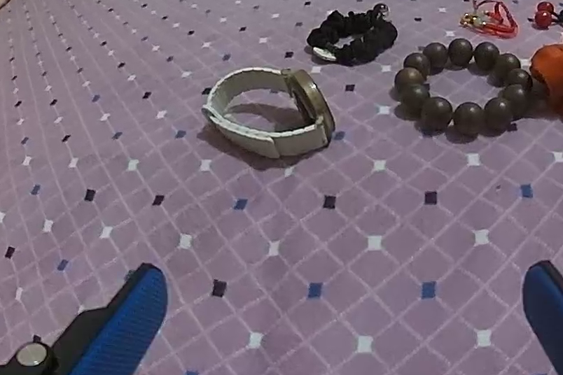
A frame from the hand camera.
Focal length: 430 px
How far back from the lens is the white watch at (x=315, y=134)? Estimated at 25.0 centimetres.
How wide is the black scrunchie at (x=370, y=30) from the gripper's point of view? Just about 7.3 centimetres.
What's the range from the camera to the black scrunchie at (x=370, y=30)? I'd estimate 33.8 centimetres.
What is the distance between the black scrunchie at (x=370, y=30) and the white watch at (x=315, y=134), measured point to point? Looks like 12.7 centimetres.
